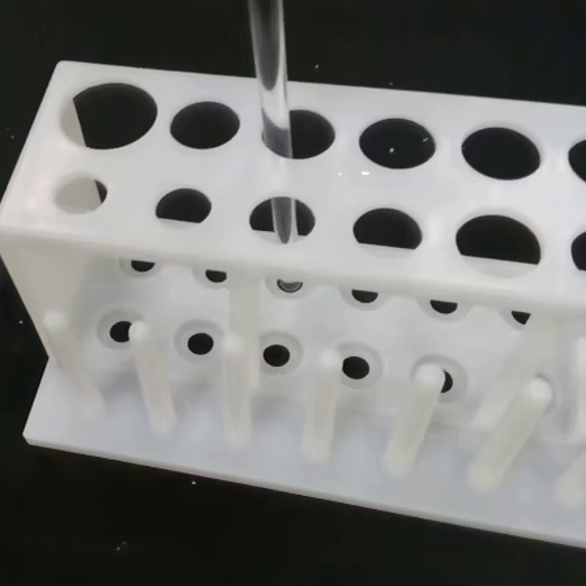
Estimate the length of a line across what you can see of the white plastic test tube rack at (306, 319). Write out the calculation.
Physical size ~ 13.1 cm
Opposite edges: (282, 489), (317, 85)
Size in the image = sqrt((317 - 282)**2 + (489 - 85)**2) = 406 px
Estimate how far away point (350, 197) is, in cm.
22.1
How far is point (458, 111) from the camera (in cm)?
23.5
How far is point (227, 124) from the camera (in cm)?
25.1
